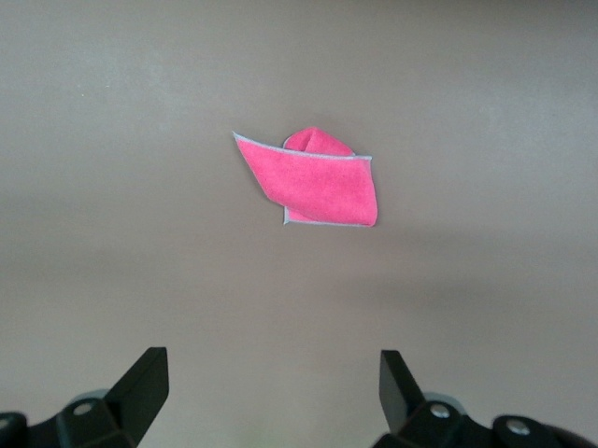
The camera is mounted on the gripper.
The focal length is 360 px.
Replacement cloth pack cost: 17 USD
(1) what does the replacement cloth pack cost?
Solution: The replacement cloth pack costs 17 USD.
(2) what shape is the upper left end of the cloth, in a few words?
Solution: a sharp, pointed corner
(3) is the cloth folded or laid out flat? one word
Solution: Folded
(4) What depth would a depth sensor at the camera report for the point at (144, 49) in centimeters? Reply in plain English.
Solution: Seen from the camera, the point at (144, 49) lies at a depth of 50.2 centimetres.
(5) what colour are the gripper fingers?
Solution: The gripper fingers are black.
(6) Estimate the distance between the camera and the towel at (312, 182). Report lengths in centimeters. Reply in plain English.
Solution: The distance between the lens and the towel at (312, 182) is 51.3 centimetres.
